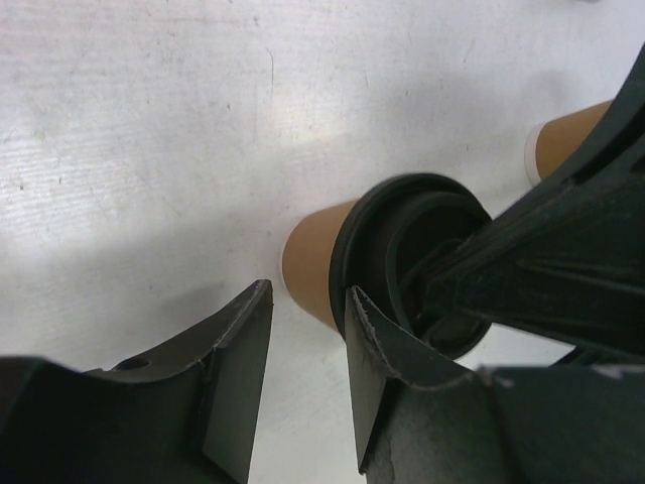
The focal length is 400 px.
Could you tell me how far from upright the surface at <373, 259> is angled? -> 9 degrees
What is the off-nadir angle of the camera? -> 30 degrees
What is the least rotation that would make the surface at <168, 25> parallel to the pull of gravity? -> 90 degrees
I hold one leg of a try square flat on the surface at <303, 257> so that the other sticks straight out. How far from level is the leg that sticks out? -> 6 degrees
